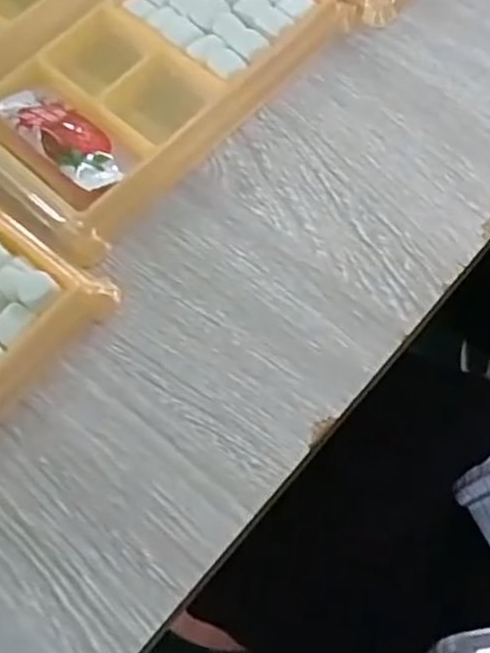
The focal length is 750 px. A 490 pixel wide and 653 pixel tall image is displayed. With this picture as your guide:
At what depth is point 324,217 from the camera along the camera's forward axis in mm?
244

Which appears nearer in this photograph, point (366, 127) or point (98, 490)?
point (98, 490)

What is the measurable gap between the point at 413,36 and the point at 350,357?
12.7cm

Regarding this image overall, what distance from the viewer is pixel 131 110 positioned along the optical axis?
0.880 feet

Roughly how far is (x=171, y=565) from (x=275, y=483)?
3.5 centimetres

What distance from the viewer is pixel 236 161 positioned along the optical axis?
0.842 ft

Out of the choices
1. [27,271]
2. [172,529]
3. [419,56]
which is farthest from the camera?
[419,56]

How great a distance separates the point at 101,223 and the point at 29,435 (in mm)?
69

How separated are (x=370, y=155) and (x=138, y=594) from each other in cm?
15.2

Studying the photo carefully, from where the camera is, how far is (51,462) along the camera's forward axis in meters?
0.228

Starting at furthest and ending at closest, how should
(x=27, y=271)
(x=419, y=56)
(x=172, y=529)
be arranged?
(x=419, y=56) > (x=27, y=271) > (x=172, y=529)

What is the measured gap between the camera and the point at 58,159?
25.0 centimetres

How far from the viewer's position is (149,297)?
243 millimetres

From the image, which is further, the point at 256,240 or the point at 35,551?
the point at 256,240

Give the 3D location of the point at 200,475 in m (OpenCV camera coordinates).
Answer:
(-0.012, 0.042, 0.220)

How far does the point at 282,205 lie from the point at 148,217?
0.045 metres

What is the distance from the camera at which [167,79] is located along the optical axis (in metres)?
0.266

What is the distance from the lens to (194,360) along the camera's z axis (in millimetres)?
233

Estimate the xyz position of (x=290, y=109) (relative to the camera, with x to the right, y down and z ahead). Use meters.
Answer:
(0.016, -0.077, 0.261)

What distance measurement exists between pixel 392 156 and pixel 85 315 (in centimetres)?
11.4

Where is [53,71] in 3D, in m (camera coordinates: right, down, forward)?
(-0.069, -0.092, 0.270)

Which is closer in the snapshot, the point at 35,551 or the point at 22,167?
the point at 35,551

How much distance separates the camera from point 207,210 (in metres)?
0.252
